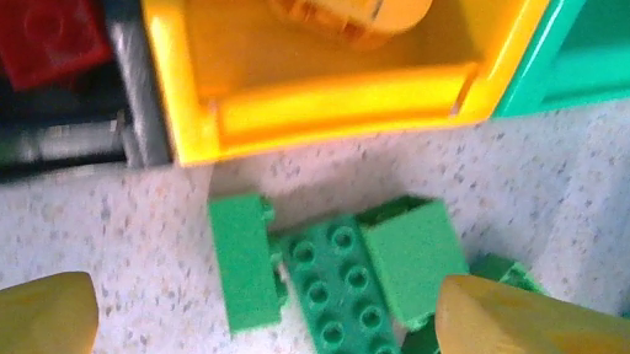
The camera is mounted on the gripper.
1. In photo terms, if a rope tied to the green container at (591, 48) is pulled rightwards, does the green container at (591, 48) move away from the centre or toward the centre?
Away from the centre.
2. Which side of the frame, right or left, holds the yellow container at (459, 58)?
Right.
